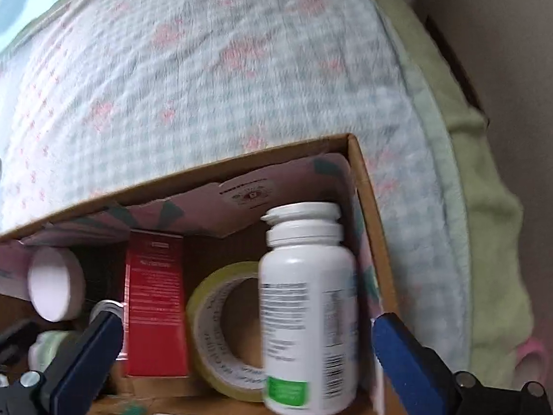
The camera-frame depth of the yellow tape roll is 0.197 m.
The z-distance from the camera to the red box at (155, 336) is 0.176 m.
